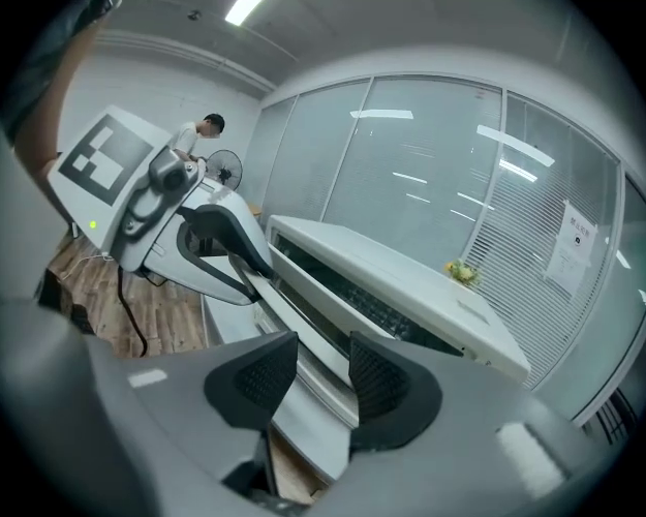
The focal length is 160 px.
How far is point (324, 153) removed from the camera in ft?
4.335

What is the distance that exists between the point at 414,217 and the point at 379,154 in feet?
1.809

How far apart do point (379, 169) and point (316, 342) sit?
4.077ft

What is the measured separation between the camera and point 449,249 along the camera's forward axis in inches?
31.18

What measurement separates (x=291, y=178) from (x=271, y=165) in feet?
1.853

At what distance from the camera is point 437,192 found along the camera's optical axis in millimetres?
802

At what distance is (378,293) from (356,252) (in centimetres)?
7.2

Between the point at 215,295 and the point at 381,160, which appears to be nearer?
the point at 215,295

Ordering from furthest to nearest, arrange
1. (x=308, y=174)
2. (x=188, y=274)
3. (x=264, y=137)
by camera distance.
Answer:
(x=264, y=137) > (x=308, y=174) > (x=188, y=274)

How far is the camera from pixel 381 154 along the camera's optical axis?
0.998 metres

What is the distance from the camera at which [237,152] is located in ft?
7.522

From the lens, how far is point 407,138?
863 mm

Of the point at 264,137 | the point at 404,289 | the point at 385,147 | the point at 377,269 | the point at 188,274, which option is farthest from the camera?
the point at 264,137

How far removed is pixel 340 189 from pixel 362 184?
0.199m

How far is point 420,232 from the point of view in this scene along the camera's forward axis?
0.900 metres

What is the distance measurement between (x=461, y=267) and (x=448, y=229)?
1.023 ft

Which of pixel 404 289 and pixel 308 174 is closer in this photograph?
pixel 404 289

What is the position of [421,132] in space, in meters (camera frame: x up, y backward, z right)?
(0.865, -0.796, 0.679)

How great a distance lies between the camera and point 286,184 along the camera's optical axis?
1.682 meters

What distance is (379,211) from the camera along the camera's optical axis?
106.1 centimetres

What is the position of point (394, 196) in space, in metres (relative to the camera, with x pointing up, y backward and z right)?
(0.424, -0.984, 0.493)

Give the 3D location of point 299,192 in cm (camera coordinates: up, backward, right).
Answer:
(69.1, -156.0, -25.0)

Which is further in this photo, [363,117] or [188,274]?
[363,117]
